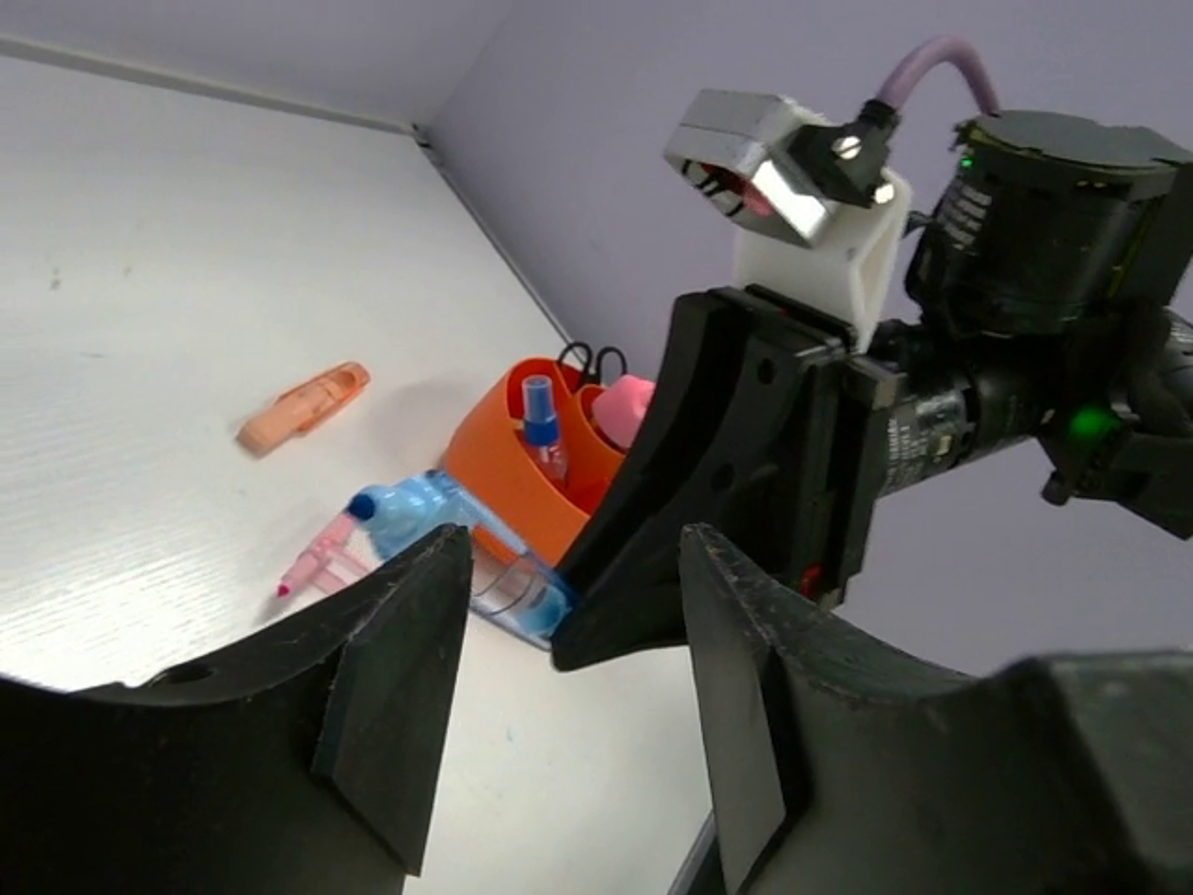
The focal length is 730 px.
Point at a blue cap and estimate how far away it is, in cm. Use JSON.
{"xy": [541, 424], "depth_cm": 44.7}
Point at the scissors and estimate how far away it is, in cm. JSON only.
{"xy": [589, 371], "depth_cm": 56.6}
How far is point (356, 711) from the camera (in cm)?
8.5
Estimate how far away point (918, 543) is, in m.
0.72
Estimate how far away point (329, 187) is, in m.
0.65
